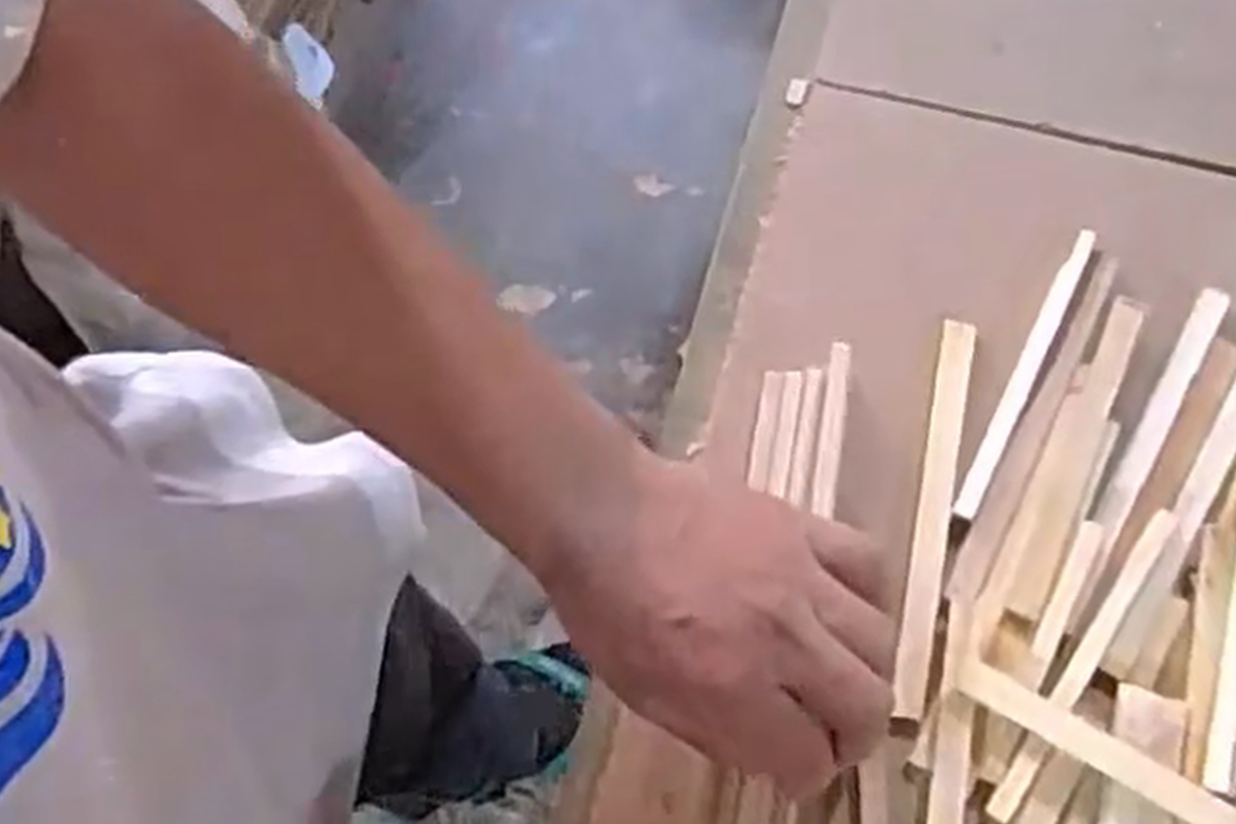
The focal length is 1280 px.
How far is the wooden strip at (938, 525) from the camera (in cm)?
53.1
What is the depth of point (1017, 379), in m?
0.545
